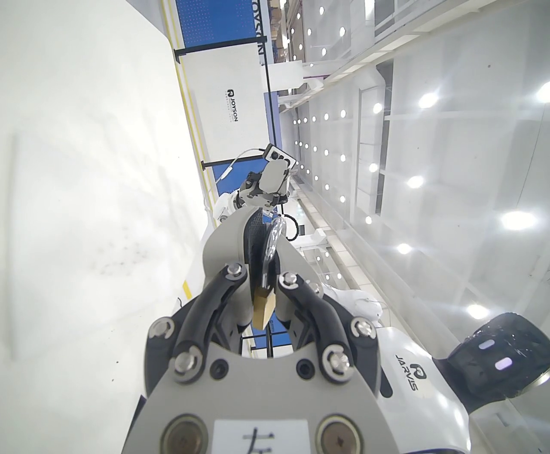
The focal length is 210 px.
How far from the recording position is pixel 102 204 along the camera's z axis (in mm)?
270

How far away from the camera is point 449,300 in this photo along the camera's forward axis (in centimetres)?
424.3

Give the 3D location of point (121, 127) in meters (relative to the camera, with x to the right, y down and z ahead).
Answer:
(-0.239, -0.162, 0.323)

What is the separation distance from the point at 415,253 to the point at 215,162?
487.4 cm

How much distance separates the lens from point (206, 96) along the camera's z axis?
105.68 inches

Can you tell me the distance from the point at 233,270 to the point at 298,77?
6.600 m

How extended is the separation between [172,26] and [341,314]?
349.3 centimetres

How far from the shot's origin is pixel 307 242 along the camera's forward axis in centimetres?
638.6

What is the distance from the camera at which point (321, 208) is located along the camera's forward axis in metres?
7.033

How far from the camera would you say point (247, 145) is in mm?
3001

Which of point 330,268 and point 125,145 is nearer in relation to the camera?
point 125,145

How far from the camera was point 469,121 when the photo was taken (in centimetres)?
322.9

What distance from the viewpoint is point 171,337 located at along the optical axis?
0.232ft

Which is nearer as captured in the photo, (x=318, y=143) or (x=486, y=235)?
(x=486, y=235)

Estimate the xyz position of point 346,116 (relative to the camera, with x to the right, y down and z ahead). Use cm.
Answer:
(224.2, -312.1, 567.3)

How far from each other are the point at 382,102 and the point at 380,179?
1809 millimetres

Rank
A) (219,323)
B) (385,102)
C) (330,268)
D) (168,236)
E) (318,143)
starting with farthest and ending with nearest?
(318,143)
(330,268)
(385,102)
(168,236)
(219,323)

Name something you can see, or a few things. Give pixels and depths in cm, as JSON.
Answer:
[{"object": "silver shackle", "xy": [275, 241], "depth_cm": 11.6}]
